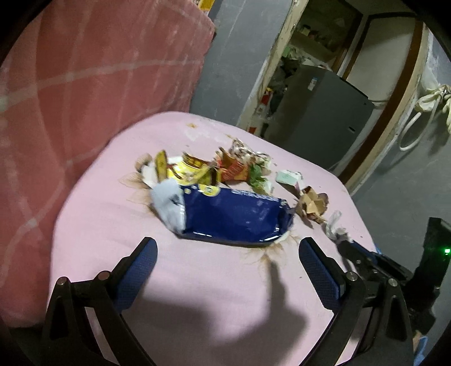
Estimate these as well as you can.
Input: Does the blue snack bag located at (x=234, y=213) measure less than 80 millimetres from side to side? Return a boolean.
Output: True
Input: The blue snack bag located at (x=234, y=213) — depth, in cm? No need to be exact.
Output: Looks like 14 centimetres.
